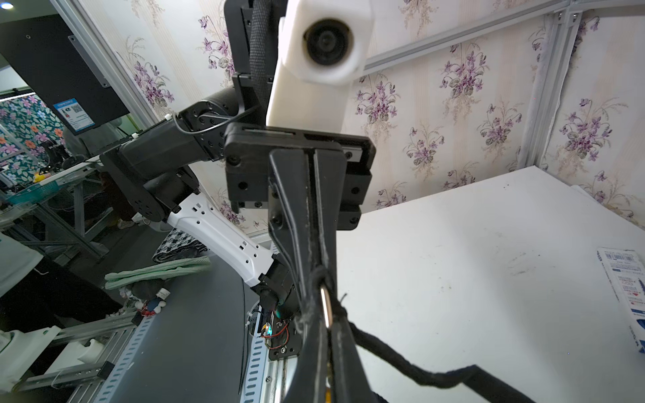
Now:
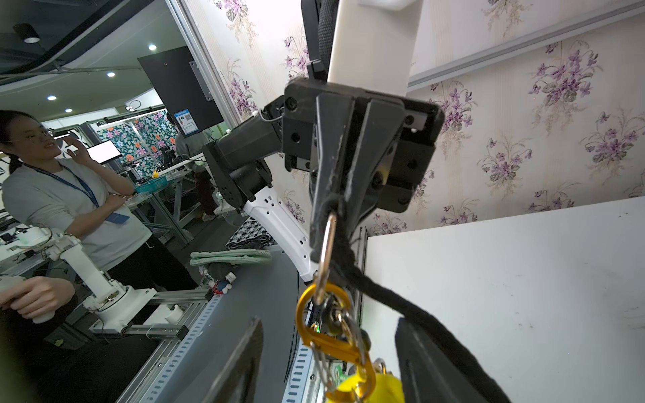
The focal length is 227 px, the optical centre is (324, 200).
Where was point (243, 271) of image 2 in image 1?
[178, 284]
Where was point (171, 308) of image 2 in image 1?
[86, 344]
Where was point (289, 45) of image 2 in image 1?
[205, 26]
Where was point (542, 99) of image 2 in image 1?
[449, 93]
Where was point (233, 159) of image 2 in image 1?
[145, 169]
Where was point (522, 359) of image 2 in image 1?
[445, 317]
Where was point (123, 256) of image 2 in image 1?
[1, 292]
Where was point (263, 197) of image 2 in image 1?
[191, 206]
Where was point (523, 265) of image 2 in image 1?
[442, 236]
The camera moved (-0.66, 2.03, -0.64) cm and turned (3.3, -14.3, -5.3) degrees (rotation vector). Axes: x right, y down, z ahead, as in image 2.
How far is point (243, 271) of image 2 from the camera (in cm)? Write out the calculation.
Match in image 1: (178, 284)
Lens distortion: small
Without the rotation = (178, 284) rotated by (-3.3, 14.3, 5.3) degrees = (240, 278)
Shift in y = 278 - 271 = 7 px, too small to triangulate
Depth by eye ~ 80.7 cm
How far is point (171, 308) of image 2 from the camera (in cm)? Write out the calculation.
Match in image 1: (86, 344)
Lens distortion: small, but non-square pixels can throw off triangulation
Depth by eye ~ 76.8 cm
